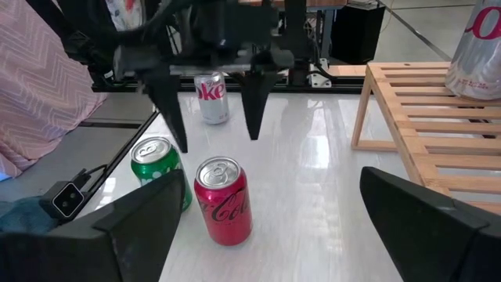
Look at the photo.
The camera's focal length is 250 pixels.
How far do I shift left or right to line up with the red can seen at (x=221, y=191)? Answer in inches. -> 1.7in left
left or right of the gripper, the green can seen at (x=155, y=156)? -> Left
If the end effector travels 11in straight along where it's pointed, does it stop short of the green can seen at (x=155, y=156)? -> No
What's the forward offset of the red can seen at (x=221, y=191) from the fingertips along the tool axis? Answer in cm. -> 15.5cm
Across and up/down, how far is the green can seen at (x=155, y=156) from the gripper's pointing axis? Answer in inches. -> 5.4in left, then 3.3in down
